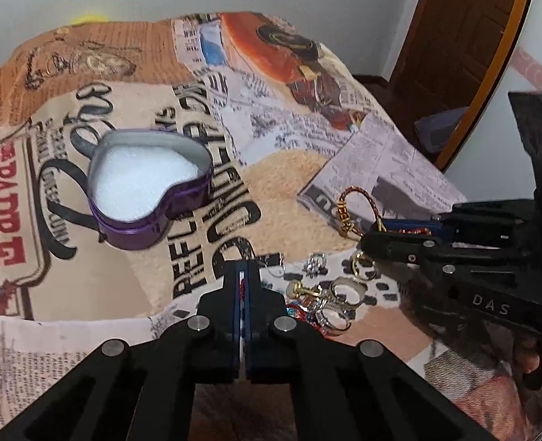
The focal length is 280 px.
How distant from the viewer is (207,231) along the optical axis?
0.191 metres

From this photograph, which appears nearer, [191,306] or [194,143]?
[191,306]

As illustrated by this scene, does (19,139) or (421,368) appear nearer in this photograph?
(421,368)

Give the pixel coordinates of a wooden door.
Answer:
[476, 0]

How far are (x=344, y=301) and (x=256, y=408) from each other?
0.257ft

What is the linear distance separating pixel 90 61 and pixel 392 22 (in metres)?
2.072

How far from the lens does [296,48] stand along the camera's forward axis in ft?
1.792

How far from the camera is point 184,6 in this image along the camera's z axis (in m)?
0.951

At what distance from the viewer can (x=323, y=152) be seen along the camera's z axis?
0.889 ft

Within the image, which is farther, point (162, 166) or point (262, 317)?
point (162, 166)

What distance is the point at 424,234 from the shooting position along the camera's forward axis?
0.156m

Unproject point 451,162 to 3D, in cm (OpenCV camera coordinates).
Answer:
(87.0, -25.4, 109.1)

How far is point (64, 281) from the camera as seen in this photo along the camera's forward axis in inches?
5.52

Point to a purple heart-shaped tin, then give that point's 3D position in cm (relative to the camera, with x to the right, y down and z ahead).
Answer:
(148, 193), at (-8.6, -1.9, 18.2)

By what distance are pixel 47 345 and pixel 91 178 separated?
12.1cm

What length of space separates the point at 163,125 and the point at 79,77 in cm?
21.9

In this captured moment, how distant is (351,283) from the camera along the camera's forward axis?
161 millimetres

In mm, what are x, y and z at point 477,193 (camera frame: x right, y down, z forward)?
(953, -99, 999)

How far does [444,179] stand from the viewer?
34.0 centimetres
